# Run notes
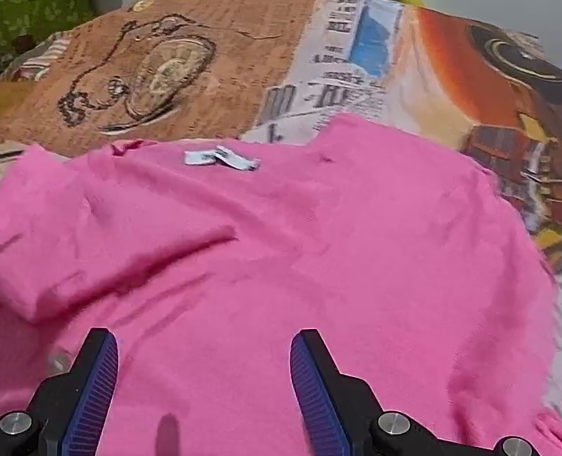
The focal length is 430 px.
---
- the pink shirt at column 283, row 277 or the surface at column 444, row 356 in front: surface at column 444, row 356
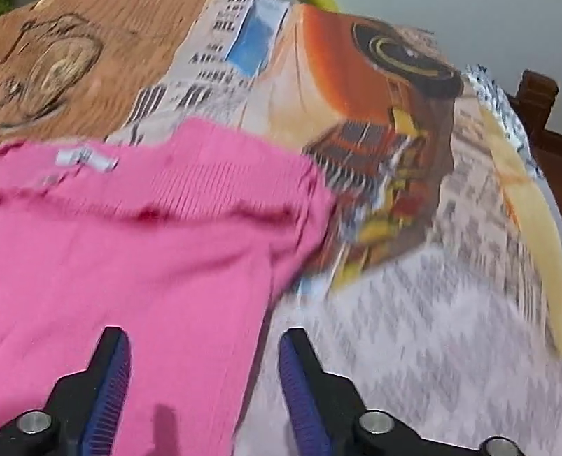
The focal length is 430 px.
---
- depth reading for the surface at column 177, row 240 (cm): 22.9
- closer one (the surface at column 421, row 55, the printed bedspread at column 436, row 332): printed bedspread at column 436, row 332
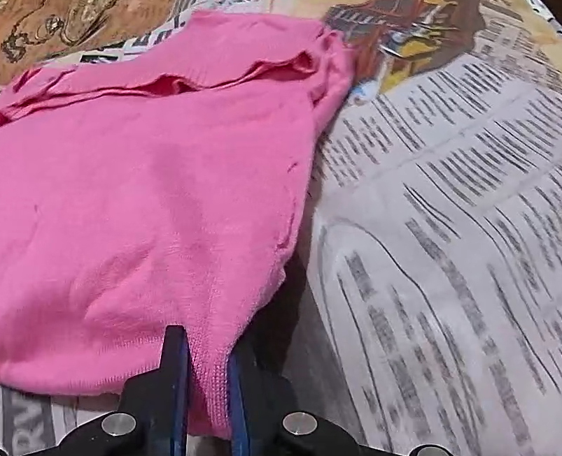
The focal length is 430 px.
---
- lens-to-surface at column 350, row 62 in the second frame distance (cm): 48.3
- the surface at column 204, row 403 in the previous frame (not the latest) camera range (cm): 16.8
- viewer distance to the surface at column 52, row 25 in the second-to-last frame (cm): 50.8
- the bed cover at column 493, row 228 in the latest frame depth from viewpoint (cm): 14.5
